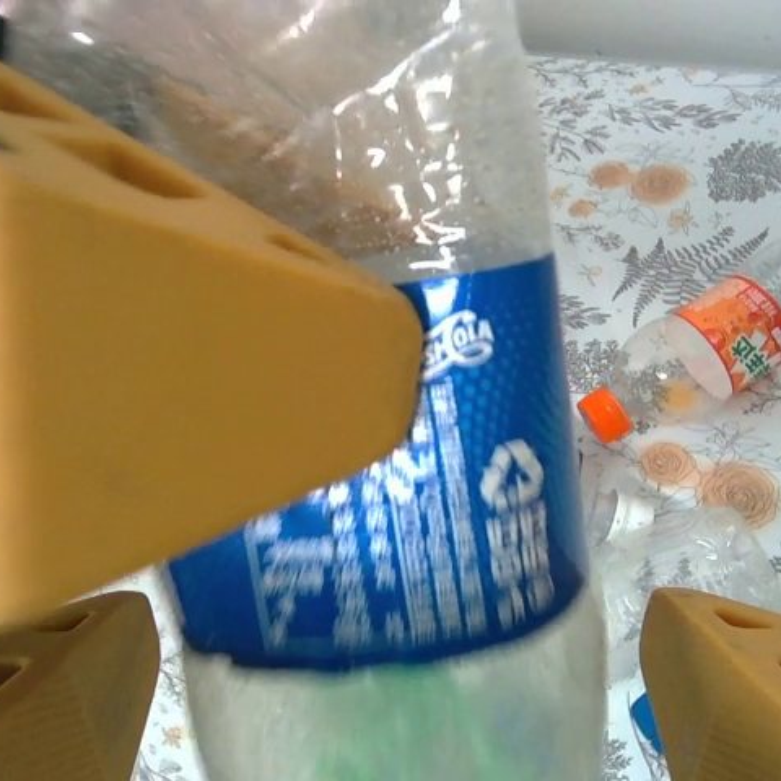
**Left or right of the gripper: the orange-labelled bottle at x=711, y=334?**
That's right.

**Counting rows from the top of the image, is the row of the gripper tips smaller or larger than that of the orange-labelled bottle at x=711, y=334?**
The row number is larger for the gripper tips.

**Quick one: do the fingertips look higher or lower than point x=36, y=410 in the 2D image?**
The fingertips are lower in the 2D image.

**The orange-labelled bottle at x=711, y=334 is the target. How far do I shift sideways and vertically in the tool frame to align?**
The gripper should go 16.9 cm to the right and 5.3 cm down.

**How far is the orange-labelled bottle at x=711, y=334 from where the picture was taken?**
34.2 cm or so.

